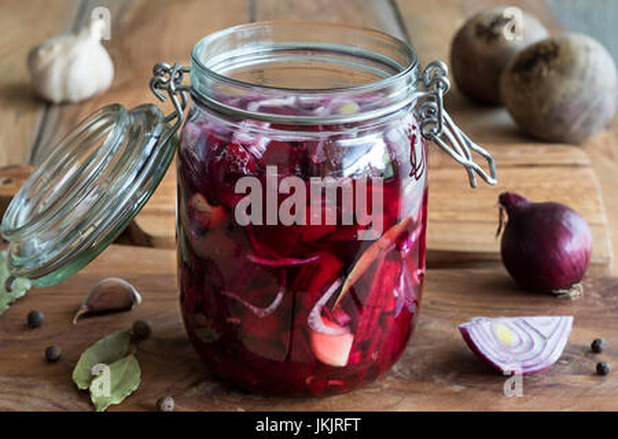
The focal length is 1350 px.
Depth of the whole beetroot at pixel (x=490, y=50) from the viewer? around 750 mm
